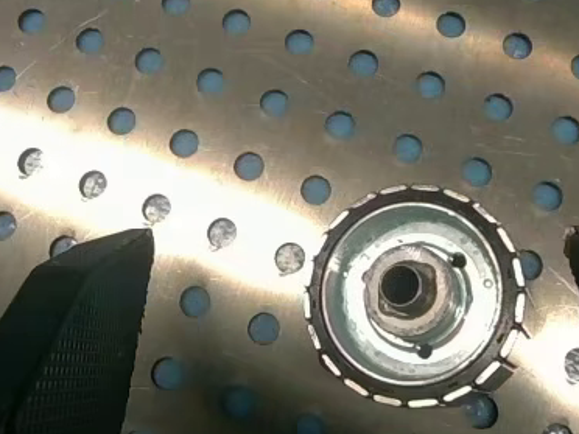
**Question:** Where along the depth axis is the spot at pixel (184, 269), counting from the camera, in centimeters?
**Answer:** 13.8 cm

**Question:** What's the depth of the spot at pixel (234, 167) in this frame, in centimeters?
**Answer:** 14.2 cm

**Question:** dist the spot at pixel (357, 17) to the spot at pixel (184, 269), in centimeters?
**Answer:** 7.4 cm

